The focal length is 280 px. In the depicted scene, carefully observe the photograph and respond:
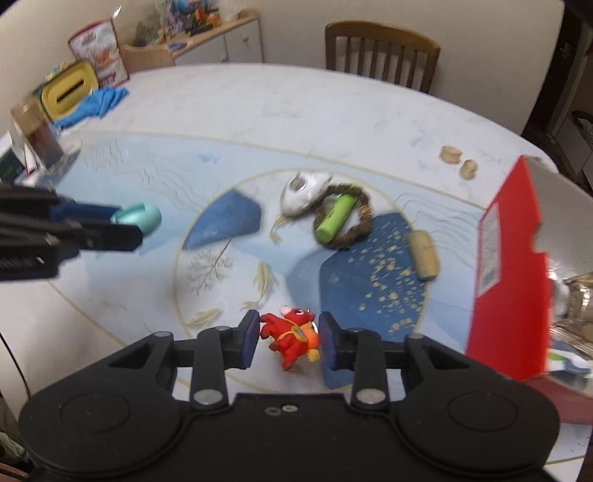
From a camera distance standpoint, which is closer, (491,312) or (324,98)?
(491,312)

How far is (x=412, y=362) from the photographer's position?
0.08m

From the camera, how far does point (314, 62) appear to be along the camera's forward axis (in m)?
1.04

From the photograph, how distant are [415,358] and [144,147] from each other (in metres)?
0.47

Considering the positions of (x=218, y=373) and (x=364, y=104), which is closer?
(x=218, y=373)

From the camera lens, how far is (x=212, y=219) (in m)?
0.29

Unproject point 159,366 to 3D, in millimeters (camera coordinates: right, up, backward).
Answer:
(-37, -32, -67)

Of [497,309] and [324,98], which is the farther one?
[324,98]

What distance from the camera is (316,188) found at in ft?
0.87

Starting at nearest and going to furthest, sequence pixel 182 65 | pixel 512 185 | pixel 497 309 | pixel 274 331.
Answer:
pixel 274 331, pixel 497 309, pixel 512 185, pixel 182 65

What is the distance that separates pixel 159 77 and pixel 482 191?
0.78 m

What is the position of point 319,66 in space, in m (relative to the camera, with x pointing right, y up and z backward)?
(0.130, 0.860, -1.051)

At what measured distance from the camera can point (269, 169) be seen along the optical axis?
13.04 inches

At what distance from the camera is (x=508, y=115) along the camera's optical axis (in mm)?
848

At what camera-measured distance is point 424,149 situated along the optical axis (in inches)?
13.66

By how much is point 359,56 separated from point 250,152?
0.94 m

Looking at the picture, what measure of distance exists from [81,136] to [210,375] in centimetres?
66.8

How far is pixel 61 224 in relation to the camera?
0.351 ft

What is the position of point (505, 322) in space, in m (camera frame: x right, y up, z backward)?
(0.159, -0.051, -0.155)

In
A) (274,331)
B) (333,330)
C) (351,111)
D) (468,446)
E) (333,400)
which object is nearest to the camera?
(468,446)

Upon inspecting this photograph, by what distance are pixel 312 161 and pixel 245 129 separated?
5.05 inches

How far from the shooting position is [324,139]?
36.0 cm

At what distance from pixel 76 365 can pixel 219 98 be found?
0.48 metres
